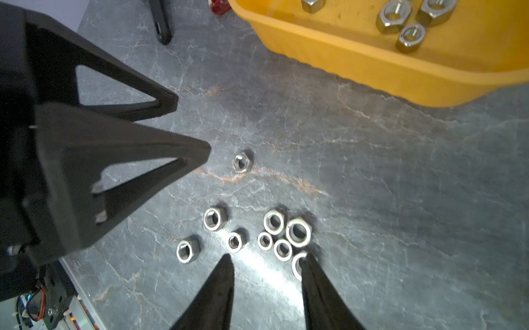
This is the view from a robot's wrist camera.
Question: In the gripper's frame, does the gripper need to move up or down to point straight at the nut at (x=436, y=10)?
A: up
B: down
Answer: A: up

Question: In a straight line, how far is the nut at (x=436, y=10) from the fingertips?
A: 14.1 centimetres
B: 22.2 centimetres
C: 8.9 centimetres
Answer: B: 22.2 centimetres

